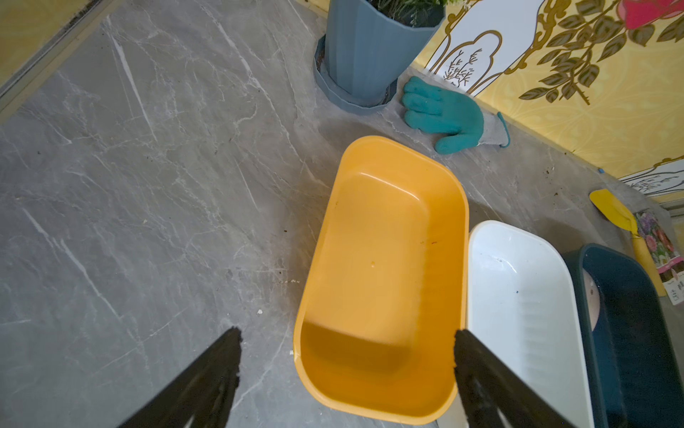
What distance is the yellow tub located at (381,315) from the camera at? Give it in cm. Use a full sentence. The z-distance from the camera to the yellow tub is 27.7 centimeters.
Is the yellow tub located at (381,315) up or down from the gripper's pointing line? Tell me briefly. You'd move down.
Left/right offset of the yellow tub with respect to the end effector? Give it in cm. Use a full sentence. I need to move sideways to line up with the yellow tub, and the move is 4.3 centimeters to the right.
